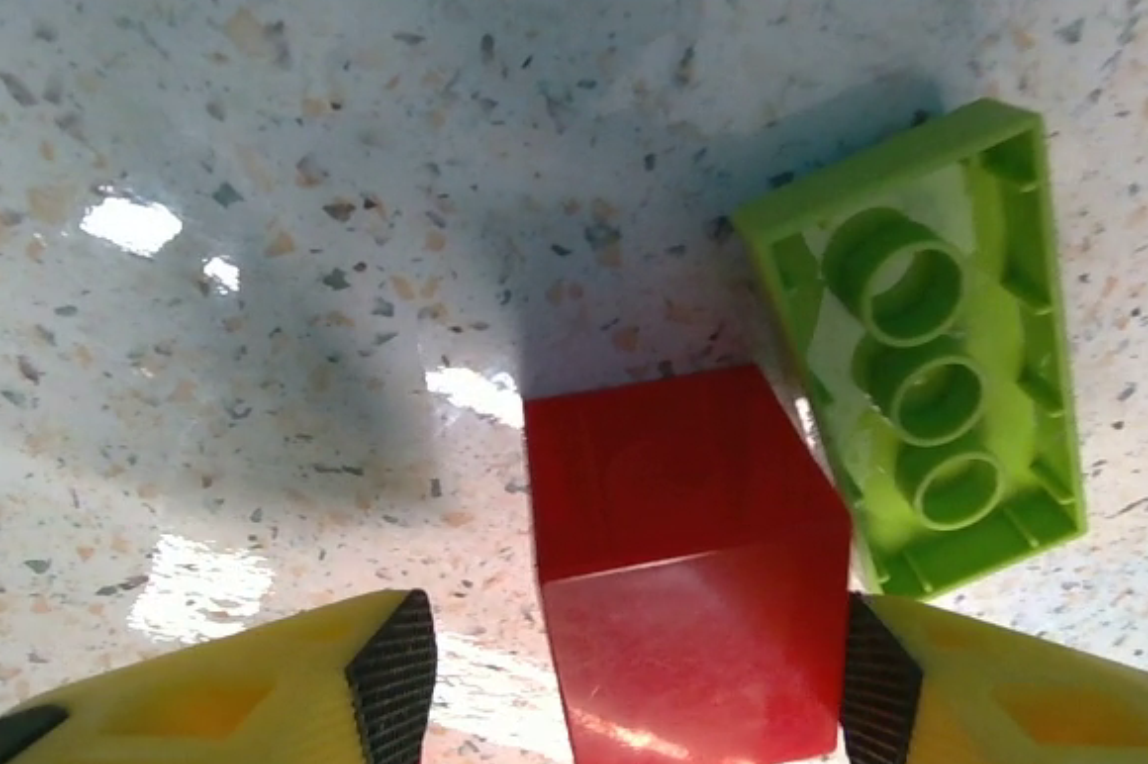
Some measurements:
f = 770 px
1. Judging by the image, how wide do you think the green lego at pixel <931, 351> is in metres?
0.030 meters.
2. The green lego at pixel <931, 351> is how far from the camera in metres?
0.091 meters.
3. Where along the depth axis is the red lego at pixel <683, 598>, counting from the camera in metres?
0.076 meters.
